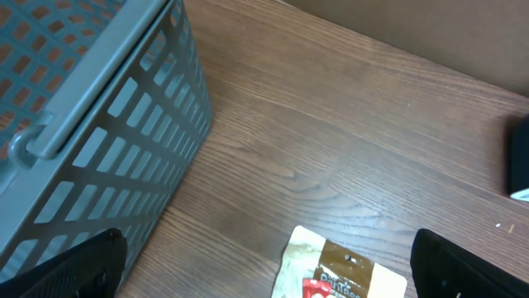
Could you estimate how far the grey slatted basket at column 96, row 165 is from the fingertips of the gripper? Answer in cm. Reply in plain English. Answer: From the fingertips, the distance to the grey slatted basket at column 96, row 165 comes to 14.1 cm.
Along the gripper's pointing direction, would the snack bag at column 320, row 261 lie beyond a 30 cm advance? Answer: No.
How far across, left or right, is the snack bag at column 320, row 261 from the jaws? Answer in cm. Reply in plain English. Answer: Lining my fingers up with the snack bag at column 320, row 261 takes a sideways move of 7.2 cm right.
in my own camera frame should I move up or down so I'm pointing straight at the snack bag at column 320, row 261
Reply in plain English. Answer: In image space, the end effector points at the snack bag at column 320, row 261 after moving down.
